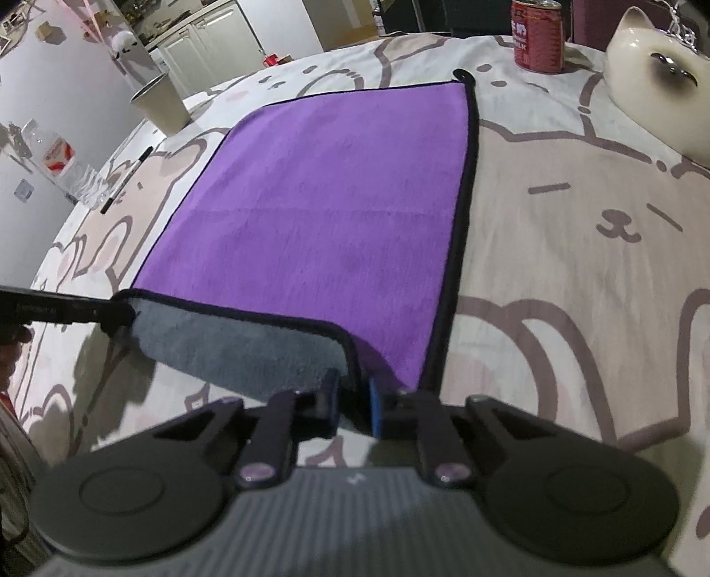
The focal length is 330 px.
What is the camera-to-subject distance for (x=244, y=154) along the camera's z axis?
0.31 meters

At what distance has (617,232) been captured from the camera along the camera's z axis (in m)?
0.16

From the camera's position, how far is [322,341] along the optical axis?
159 millimetres

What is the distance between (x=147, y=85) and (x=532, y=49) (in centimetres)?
58.8

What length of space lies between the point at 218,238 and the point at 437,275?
7.28 inches

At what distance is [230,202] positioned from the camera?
0.916 ft

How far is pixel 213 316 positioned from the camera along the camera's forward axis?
0.21 metres

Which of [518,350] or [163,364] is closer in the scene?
[518,350]

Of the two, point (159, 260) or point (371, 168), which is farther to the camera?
point (159, 260)

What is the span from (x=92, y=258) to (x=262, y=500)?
472 mm

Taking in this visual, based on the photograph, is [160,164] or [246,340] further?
[160,164]

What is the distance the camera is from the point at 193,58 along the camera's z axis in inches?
70.35

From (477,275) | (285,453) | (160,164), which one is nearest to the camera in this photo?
(285,453)

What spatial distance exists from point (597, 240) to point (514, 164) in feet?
0.28

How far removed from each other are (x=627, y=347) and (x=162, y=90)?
2.066 ft

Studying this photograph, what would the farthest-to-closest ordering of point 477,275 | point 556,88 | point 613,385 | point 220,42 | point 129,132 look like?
point 220,42 → point 129,132 → point 556,88 → point 477,275 → point 613,385

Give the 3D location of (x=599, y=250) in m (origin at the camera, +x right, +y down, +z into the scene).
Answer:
(0.153, -0.033, 0.164)

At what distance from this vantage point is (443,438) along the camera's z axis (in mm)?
68

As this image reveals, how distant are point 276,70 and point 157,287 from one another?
41.4cm

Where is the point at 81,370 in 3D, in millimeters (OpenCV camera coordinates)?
(-295, 74, 257)

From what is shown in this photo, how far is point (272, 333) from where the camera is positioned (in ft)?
0.58

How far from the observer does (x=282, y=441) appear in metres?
0.07

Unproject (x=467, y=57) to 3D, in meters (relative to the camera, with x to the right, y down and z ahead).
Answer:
(0.136, -0.298, 0.305)
